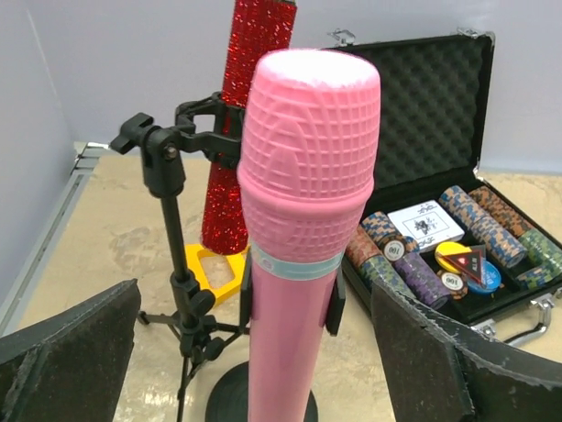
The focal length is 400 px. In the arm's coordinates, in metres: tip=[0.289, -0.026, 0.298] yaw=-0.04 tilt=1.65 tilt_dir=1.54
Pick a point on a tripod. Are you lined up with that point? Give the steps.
Tripod: at (163, 142)
Spot straight below the gripper: (255, 288)
Error right in the picture ≈ -0.052 m
Error up in the picture ≈ 0.088 m
Picture right, in the arm's axes = (cos(yaw), sin(yaw)) = (cos(-0.04), sin(-0.04)) = (0.999, -0.040)
Picture up, in the arm's axes = (-sin(yaw), cos(yaw)) = (0.040, 0.999)
Move = error right · picture right + error up · picture up = -0.052 · (0.999, -0.040) + 0.088 · (0.040, 0.999) = (-0.048, 0.090) m
Goal = tip + move = (0.289, -0.026) + (-0.048, 0.090) = (0.241, 0.064) m
Length of the move = √((-0.048)² + 0.090²) = 0.102 m
Lined up (within 0.02 m)? 0.102 ≥ 0.02, so no
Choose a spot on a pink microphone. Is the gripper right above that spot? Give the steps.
Pink microphone: at (312, 121)
Spot straight below the gripper: (255, 288)
Error right in the picture ≈ 0.013 m
Error up in the picture ≈ 0.005 m
Picture right, in the arm's axes = (cos(yaw), sin(yaw)) = (cos(-0.04), sin(-0.04)) = (0.999, -0.040)
Picture up, in the arm's axes = (-sin(yaw), cos(yaw)) = (0.040, 0.999)
Move = error right · picture right + error up · picture up = 0.013 · (0.999, -0.040) + 0.005 · (0.040, 0.999) = (0.013, 0.004) m
Goal = tip + move = (0.289, -0.026) + (0.013, 0.004) = (0.302, -0.022) m
Length of the move = √(0.013² + 0.004²) = 0.014 m
Lined up (within 0.02 m)? 0.014 < 0.02, so yes
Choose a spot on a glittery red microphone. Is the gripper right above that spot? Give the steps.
Glittery red microphone: at (271, 27)
Spot straight below the gripper: (255, 288)
Error right in the picture ≈ 0.002 m
Error up in the picture ≈ 0.157 m
Picture right, in the arm's axes = (cos(yaw), sin(yaw)) = (cos(-0.04), sin(-0.04)) = (0.999, -0.040)
Picture up, in the arm's axes = (-sin(yaw), cos(yaw)) = (0.040, 0.999)
Move = error right · picture right + error up · picture up = 0.002 · (0.999, -0.040) + 0.157 · (0.040, 0.999) = (0.008, 0.157) m
Goal = tip + move = (0.289, -0.026) + (0.008, 0.157) = (0.297, 0.131) m
Length of the move = √(0.008² + 0.157²) = 0.157 m
Lined up (within 0.02 m)? 0.157 ≥ 0.02, so no
